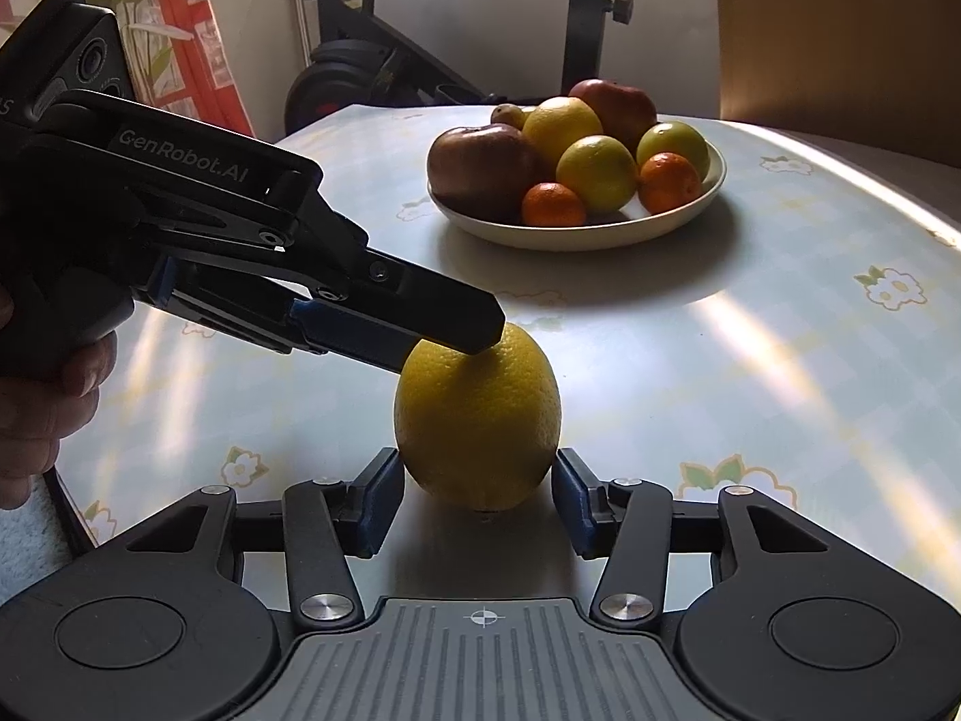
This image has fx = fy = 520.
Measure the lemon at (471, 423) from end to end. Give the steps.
Real size: about 4.3 cm
Edges: (396, 438), (560, 406)
Size in the image = sqrt((560 - 396)^2 + (438 - 406)^2) = 167 px
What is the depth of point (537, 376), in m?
0.13
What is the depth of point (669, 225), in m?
0.25
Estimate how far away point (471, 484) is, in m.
0.12
